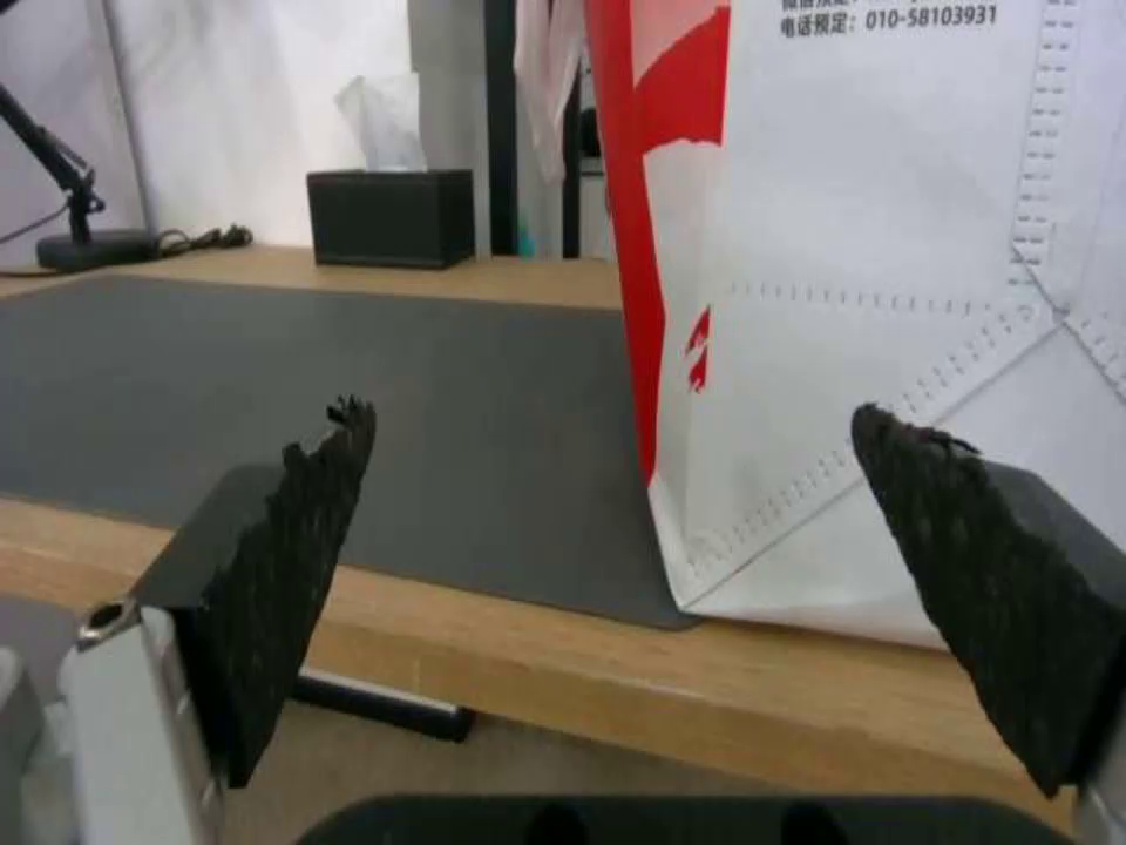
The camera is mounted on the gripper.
Query: Figure out the length of the black tissue box. In metres, please. Reply in plain English.
Result: 0.229 m end to end.
Query: farther from camera: the black tissue box or the bag @ column 869, row 195? Reply in plain English.
Result: The black tissue box is farther.
